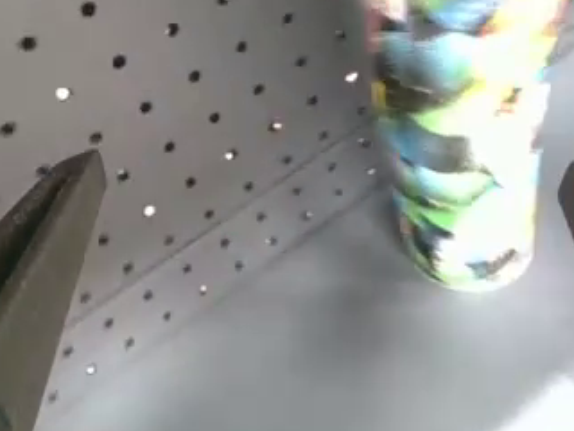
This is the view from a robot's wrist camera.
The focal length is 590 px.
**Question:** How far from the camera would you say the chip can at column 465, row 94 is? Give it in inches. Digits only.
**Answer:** 8.6

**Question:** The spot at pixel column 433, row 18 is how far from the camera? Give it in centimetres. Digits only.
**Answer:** 19.7

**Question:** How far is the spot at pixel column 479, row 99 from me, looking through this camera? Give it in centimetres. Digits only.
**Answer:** 22.0

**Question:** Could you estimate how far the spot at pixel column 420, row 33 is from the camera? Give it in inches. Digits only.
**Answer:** 8.0

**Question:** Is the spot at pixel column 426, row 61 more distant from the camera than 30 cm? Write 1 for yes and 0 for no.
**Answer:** 0

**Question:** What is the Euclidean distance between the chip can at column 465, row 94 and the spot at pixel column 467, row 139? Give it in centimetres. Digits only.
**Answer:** 2.3

